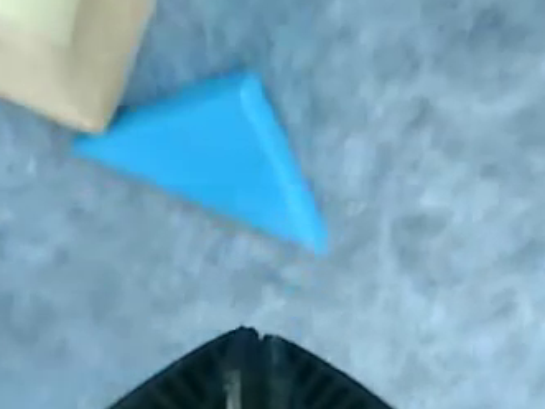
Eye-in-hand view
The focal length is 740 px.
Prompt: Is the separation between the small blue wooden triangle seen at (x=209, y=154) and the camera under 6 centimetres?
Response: No.

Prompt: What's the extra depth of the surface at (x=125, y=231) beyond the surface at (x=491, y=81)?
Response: The gap is 3.1 centimetres.

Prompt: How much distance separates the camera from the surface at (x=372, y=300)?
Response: I'd say 15.1 centimetres.

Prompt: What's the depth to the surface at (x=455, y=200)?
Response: 13.3 centimetres.

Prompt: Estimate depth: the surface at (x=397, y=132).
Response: Roughly 12.7 centimetres.

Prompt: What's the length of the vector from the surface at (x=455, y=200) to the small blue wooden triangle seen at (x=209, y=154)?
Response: It comes to 4.5 centimetres.

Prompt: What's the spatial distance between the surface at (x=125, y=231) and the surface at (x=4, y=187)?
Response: Straight line: 2.4 centimetres.

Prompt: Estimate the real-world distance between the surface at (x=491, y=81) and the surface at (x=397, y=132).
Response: approx 1.8 centimetres

